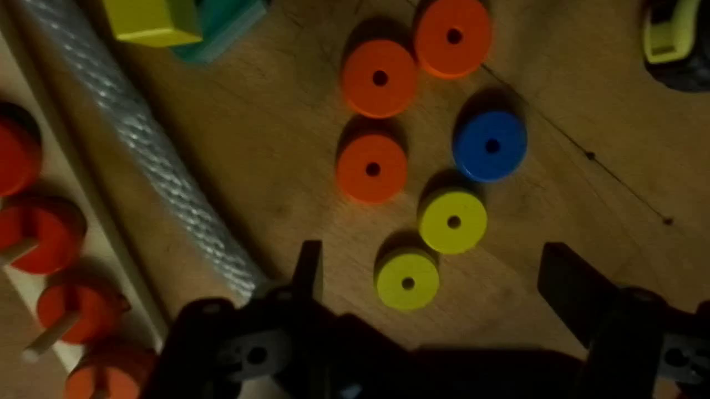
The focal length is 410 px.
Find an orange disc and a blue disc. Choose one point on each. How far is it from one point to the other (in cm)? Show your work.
Orange disc: pixel (378, 78), depth ≈ 18.7 cm
Blue disc: pixel (491, 137), depth ≈ 19.8 cm
Gap in the image plane ≈ 6.1 cm
Depth gap = 19.8 - 18.7 = 1.1 cm
Straight-line distance = sqrt(gap in the image plane^2 + depth gap^2) = sqrt(6.1^2 + 1.1^2) = 6.2 cm
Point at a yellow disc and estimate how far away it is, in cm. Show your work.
Position in the image: (452, 215)
Edges: (419, 221), (486, 221)
Size in the image = 486 - 419 = 67 px
Real size ≈ 3.5 cm
Depth = focal length * real size / size in the image = 410 * 3.5 / 67 = 21.4 cm
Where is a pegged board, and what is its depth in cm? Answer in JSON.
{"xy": [104, 262], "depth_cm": 20.0}
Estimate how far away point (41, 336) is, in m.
0.176
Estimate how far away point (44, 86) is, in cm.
18.4
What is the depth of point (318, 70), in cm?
19.2
